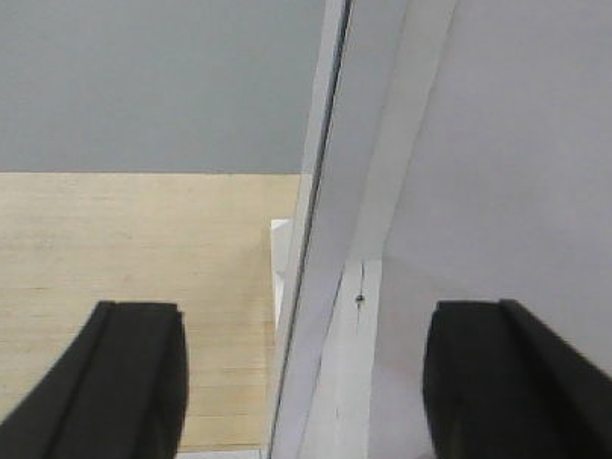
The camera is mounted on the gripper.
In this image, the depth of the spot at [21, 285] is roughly 119.5 cm.
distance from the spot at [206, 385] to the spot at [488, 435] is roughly 107.5 cm
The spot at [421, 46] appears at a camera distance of 45.6 cm.
